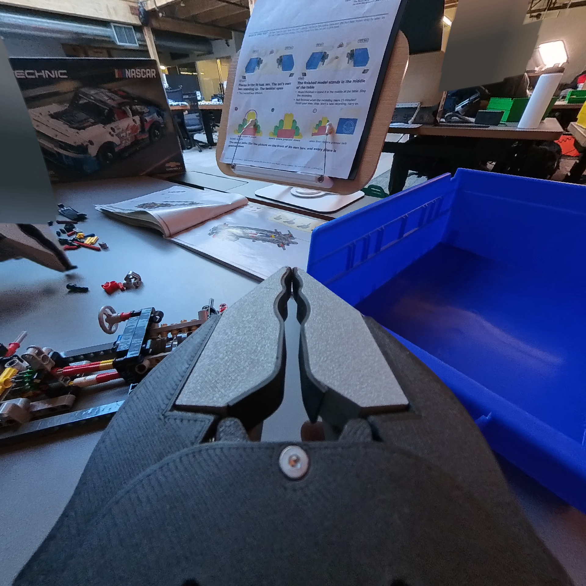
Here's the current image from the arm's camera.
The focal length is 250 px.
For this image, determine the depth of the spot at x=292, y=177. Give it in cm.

I'd say 43.1 centimeters.

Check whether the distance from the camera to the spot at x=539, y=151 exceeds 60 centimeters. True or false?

true

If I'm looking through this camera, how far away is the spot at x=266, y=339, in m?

0.085 meters, roughly.

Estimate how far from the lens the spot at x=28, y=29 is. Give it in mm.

Around 4775 millimeters.

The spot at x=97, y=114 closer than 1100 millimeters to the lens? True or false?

true

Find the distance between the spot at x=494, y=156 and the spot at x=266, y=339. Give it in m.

Straight line: 1.705 meters.

